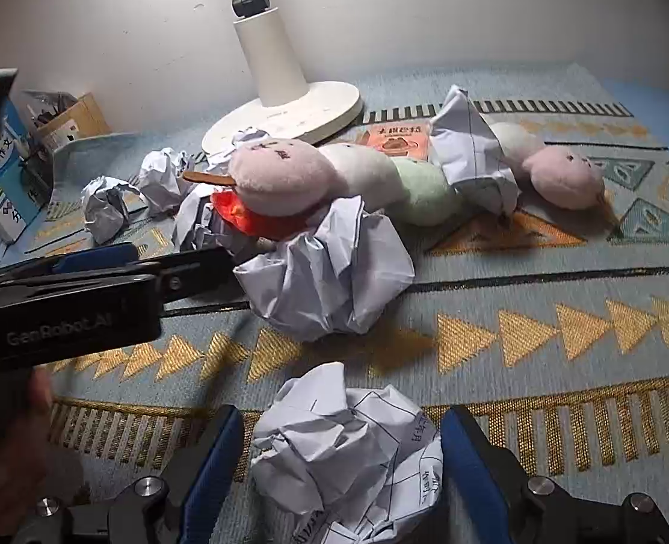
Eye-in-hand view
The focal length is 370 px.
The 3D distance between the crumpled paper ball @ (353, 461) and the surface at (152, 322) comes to 68 mm.
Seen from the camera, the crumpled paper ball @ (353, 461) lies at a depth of 86 mm.
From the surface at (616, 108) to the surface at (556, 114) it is 79 mm.
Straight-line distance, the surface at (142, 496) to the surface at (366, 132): 237 mm.
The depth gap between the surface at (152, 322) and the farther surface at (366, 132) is 142 mm.
